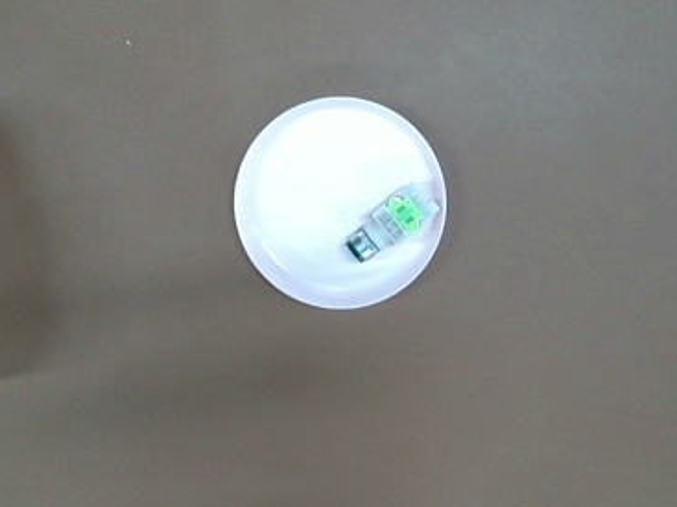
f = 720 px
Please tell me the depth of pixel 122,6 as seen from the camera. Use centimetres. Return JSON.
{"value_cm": 62.2}
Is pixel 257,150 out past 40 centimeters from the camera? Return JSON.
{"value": true}
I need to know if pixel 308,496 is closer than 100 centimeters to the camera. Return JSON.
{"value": true}
